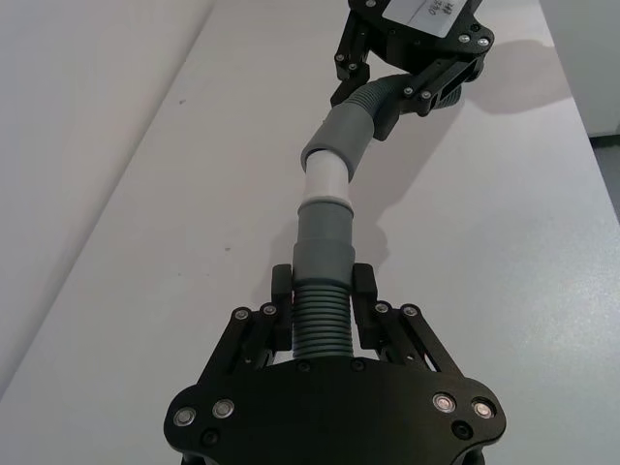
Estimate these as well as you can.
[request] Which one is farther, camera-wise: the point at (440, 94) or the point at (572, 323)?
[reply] The point at (572, 323).
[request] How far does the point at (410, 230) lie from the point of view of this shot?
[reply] 30.3 centimeters.
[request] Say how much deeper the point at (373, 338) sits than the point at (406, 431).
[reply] 5.4 centimeters.
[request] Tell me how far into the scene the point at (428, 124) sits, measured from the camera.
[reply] 36.0 centimeters.
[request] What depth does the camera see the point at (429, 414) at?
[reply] 9.3 centimeters.
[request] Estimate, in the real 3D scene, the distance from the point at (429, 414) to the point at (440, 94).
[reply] 16.1 centimeters.
